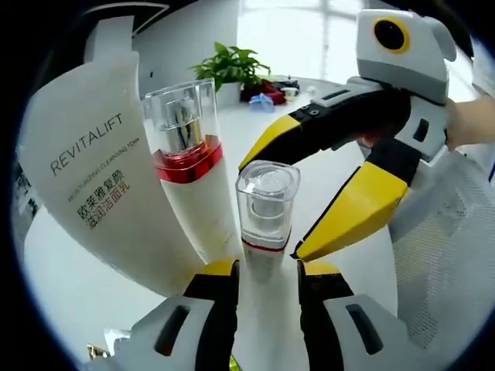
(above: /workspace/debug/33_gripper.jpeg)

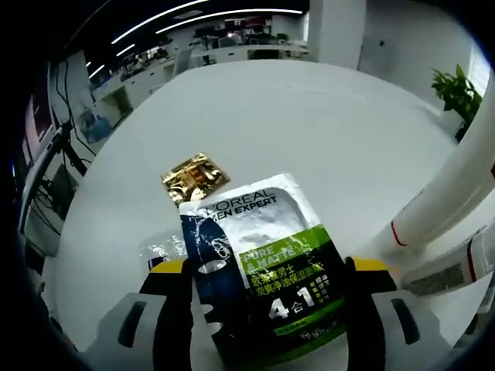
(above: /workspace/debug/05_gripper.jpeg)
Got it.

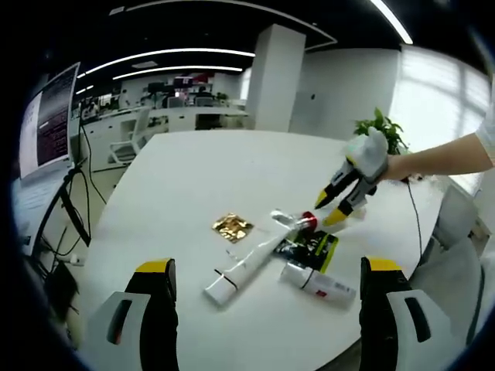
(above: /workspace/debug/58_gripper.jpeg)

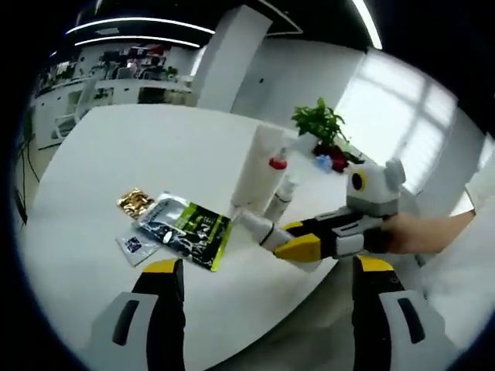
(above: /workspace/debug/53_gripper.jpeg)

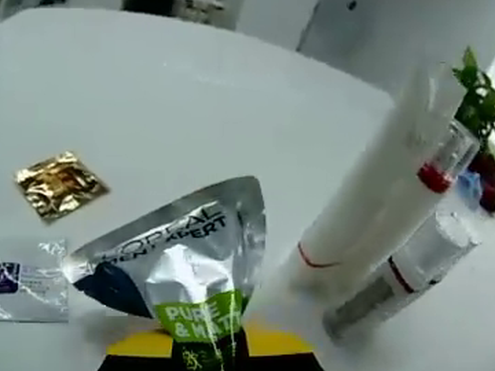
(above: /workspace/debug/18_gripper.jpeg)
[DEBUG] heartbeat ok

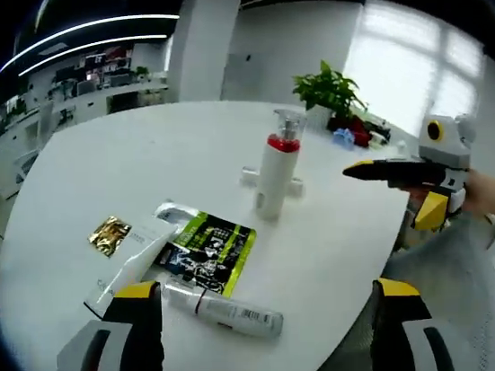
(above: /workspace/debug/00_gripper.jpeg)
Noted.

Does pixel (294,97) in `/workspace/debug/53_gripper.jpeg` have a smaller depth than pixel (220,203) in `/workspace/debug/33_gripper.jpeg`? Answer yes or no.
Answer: No.
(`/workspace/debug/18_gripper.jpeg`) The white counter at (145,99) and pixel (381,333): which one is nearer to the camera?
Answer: Pixel (381,333).
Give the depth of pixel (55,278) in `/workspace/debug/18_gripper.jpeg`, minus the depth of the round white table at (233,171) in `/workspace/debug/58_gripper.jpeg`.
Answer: -37.2cm.
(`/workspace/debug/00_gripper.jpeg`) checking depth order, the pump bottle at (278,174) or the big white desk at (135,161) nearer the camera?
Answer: The pump bottle.
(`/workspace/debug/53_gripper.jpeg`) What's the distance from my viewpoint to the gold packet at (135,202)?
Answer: 23.7cm.
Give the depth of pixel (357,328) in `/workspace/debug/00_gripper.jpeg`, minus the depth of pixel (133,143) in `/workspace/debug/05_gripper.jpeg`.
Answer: -7.4cm.
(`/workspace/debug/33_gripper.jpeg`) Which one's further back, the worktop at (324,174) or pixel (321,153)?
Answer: Pixel (321,153).
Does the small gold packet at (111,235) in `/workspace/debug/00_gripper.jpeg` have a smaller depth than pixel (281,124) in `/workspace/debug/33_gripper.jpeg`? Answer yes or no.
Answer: No.
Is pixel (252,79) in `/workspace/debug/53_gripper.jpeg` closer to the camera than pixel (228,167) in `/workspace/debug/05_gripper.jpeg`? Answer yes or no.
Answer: No.
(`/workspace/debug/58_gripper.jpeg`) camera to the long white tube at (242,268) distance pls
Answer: 20.8cm.
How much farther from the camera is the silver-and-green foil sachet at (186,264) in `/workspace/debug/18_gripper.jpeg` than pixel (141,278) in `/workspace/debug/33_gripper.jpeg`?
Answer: 5.1cm.
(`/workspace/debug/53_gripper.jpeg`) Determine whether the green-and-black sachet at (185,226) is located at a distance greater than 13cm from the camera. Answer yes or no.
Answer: Yes.
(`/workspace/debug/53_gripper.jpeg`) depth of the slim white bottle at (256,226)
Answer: 17.5cm.
